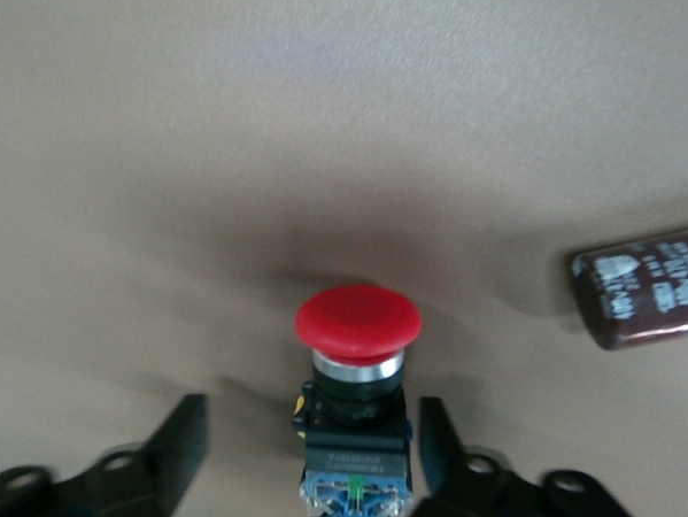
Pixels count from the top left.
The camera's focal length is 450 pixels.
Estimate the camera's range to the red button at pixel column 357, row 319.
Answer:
131 mm or so.
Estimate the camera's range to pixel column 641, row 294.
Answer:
120 mm or so.
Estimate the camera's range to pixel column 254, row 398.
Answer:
170 mm or so.
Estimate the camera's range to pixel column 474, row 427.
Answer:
165 mm or so.
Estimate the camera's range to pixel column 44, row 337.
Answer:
172 mm or so.
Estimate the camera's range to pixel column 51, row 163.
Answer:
152 mm or so.
